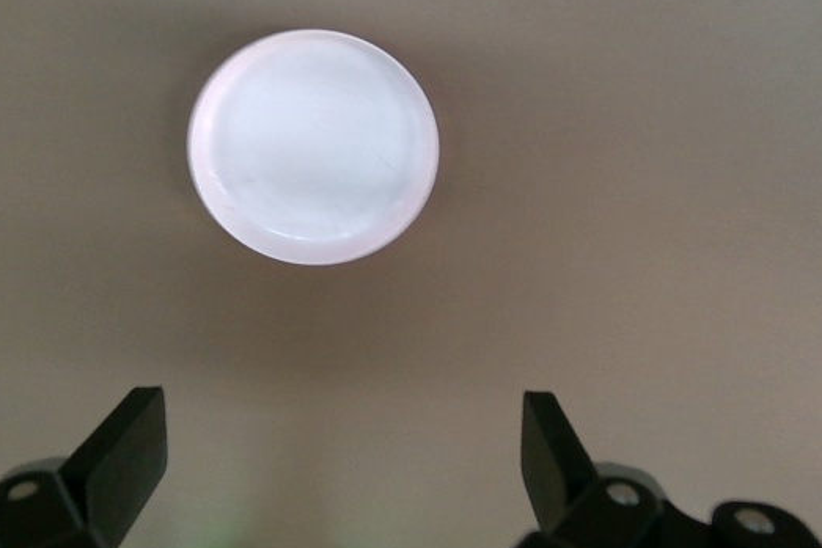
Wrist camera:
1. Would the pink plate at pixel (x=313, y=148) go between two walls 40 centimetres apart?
yep
